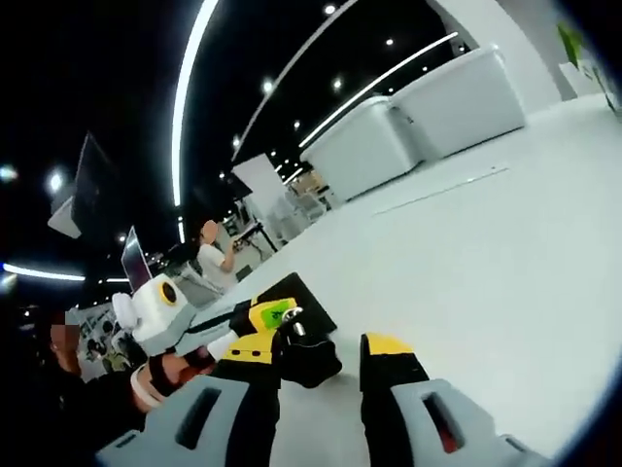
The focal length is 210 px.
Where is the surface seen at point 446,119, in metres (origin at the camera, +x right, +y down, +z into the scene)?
(0.358, -0.327, 0.434)

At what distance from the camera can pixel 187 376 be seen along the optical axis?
0.147m

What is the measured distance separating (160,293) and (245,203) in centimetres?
184.9

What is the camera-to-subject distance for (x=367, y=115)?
22.28 inches

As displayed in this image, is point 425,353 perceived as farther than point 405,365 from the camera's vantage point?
Yes

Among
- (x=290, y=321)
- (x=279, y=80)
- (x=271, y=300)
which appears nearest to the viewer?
(x=290, y=321)

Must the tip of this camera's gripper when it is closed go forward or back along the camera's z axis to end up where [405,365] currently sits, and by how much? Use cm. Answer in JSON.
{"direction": "back", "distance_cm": 6.2}

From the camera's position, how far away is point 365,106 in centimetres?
54.7

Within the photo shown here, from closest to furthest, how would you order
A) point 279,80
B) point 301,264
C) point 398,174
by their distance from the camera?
point 301,264
point 398,174
point 279,80

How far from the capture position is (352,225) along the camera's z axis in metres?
0.458

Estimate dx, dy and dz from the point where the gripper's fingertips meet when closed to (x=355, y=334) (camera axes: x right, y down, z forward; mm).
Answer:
(15, 22, 17)

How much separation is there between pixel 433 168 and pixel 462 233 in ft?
1.303

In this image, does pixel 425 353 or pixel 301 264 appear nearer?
pixel 425 353

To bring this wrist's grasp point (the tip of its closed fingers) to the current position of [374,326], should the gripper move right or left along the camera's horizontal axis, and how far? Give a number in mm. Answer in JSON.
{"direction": "right", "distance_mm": 29}

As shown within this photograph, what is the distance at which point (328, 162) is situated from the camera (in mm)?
797

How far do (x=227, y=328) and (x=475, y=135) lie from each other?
0.687 m

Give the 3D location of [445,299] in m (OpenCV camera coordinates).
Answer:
(0.086, 0.045, 0.118)

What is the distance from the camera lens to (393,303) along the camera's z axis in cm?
15.1

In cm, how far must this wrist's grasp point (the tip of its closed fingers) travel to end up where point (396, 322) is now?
4.3

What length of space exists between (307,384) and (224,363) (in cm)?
5.3

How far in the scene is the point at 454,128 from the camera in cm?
43.9

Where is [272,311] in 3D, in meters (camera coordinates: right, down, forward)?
(-0.045, 0.072, 0.177)

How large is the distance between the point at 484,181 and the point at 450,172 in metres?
0.152

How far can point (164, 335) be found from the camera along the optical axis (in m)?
0.129

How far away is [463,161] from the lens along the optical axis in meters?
0.378

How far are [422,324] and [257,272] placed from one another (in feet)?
1.828
